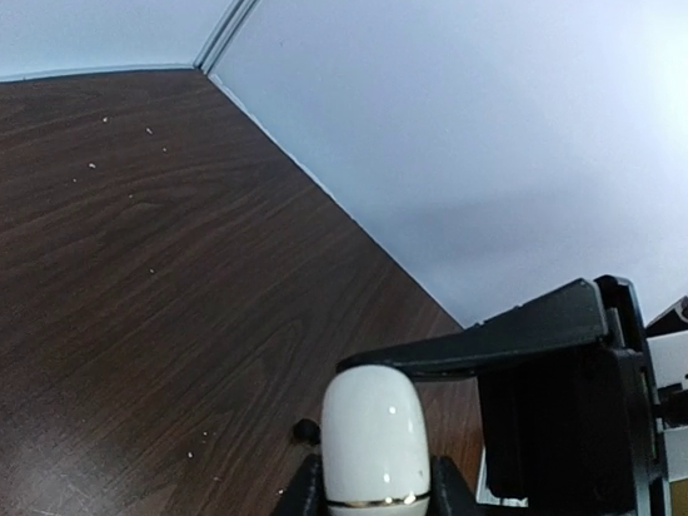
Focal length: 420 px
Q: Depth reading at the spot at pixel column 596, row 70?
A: about 49.6cm
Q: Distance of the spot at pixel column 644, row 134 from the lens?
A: about 49.8cm
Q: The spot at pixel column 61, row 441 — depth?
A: about 21.0cm
